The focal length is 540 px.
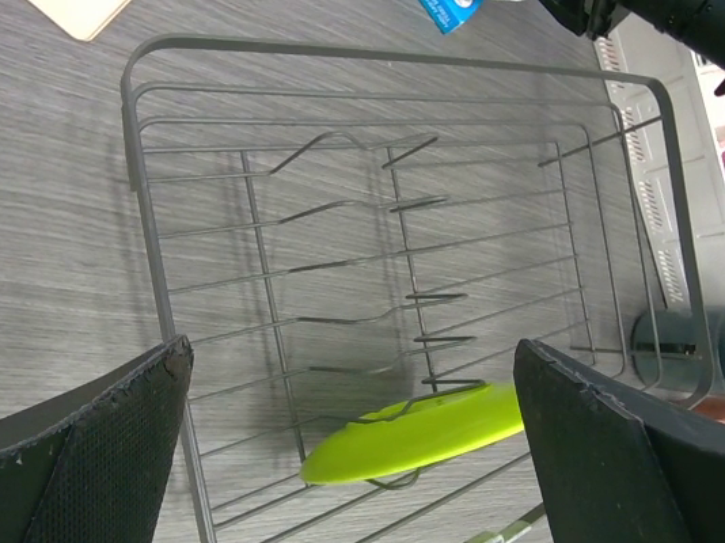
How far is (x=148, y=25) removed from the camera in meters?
0.31

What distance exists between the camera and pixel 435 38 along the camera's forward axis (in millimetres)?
438

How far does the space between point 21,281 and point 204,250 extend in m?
0.09

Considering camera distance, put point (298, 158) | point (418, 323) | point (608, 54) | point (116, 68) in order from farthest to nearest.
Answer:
1. point (608, 54)
2. point (418, 323)
3. point (298, 158)
4. point (116, 68)

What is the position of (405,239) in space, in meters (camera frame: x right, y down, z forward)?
(0.032, -0.024, 0.400)

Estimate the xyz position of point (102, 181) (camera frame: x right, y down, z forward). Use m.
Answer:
(-0.141, -0.049, 0.291)

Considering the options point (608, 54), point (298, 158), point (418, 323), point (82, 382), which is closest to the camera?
point (82, 382)

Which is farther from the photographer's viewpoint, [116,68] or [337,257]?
[337,257]

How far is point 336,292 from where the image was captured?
36.4cm

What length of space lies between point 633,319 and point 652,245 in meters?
0.09

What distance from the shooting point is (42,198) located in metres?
0.28

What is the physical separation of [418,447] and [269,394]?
0.13 metres

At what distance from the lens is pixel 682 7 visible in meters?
0.36

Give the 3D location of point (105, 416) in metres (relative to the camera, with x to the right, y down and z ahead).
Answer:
(-0.047, 0.027, 0.097)

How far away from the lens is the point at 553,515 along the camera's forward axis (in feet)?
0.40

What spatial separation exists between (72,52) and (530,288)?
0.38m

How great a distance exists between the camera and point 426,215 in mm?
415

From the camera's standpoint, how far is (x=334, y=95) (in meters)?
0.38

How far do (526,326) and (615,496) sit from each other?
15.22 inches

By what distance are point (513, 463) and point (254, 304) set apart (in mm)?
261

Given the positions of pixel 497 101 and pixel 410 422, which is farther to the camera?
pixel 497 101

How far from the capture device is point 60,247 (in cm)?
27.7
